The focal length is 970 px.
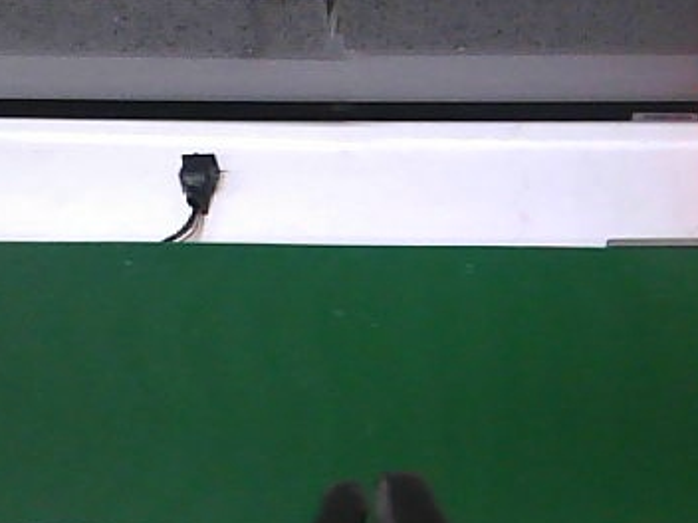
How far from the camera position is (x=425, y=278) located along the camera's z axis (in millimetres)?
425

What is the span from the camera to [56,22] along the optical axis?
0.584m

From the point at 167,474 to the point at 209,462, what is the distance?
16 mm

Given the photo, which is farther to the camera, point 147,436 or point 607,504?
point 147,436

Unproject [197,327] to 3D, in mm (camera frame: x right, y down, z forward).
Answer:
(-65, 29, 420)

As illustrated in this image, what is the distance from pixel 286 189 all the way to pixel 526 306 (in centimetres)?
21.4

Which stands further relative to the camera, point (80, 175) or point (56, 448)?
point (80, 175)

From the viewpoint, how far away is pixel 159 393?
39.8 cm

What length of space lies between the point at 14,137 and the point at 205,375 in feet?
1.022

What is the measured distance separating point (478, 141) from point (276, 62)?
13.2 cm

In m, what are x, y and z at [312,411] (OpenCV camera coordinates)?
(-0.014, 0.059, 0.384)

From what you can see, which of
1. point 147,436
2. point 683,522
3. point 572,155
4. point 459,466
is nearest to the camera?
point 683,522

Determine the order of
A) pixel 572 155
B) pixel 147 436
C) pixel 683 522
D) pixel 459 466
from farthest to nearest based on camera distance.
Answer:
1. pixel 572 155
2. pixel 147 436
3. pixel 459 466
4. pixel 683 522

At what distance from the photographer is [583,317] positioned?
0.400 m

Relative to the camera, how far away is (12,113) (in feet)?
2.162

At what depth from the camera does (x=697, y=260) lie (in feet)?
1.357

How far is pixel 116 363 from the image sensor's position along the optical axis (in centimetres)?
41.1

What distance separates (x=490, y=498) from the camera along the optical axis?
0.350m

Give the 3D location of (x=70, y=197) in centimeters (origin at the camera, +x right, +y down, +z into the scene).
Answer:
(-16.8, -3.9, 59.5)

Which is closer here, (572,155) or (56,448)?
(56,448)

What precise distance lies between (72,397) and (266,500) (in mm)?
99

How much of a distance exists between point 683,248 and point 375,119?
0.249m

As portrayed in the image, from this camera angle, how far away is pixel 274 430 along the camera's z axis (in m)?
0.379
